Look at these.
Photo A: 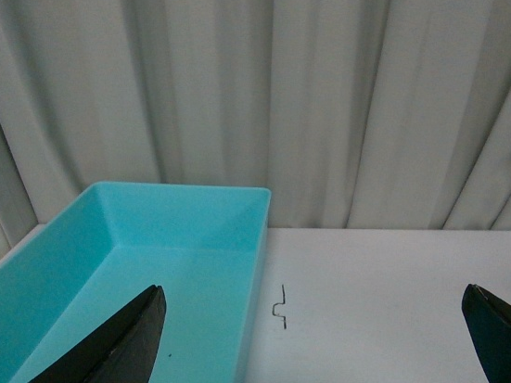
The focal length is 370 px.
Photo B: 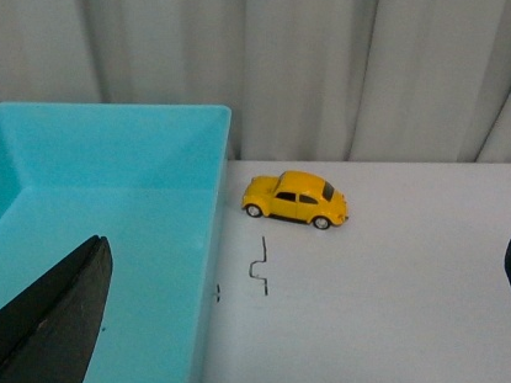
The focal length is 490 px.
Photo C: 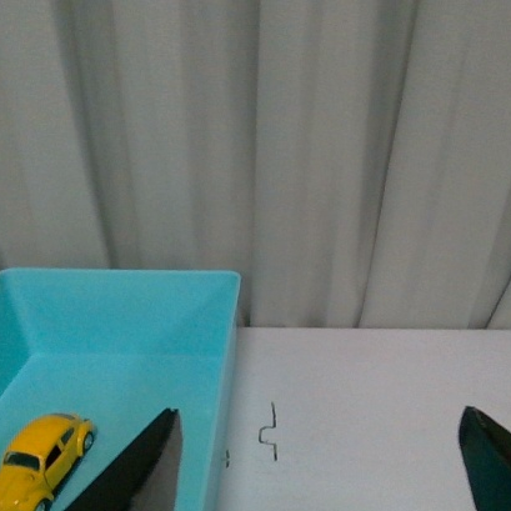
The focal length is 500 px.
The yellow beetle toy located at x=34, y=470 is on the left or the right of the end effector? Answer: Left.
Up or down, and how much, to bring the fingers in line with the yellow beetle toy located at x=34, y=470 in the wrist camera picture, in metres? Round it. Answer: Target offset 0.21 metres down.
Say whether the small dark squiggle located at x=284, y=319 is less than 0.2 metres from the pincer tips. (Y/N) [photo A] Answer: N
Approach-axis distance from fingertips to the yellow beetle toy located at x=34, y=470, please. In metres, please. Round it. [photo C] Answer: 0.18 metres along the approach axis.
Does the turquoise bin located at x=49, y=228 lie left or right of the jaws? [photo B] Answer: It's left for the turquoise bin located at x=49, y=228.
